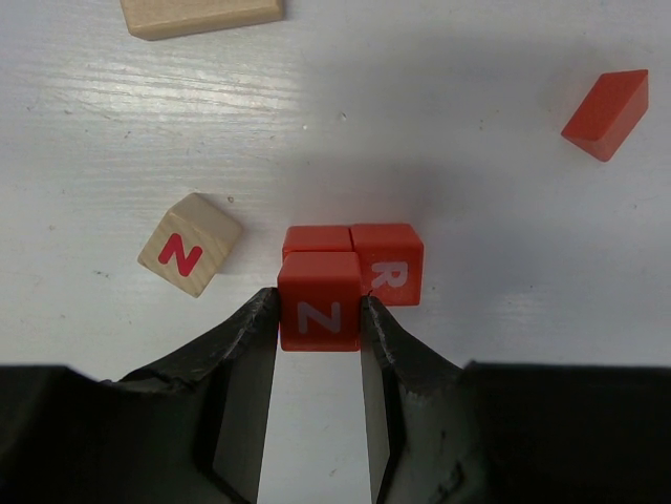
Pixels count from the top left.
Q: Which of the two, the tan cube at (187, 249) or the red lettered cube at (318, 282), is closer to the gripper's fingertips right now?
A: The red lettered cube.
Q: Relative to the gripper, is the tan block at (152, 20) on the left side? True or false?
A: True.
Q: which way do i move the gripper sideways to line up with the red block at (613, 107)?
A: Right.
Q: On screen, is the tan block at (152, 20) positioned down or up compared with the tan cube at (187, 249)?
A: Up.
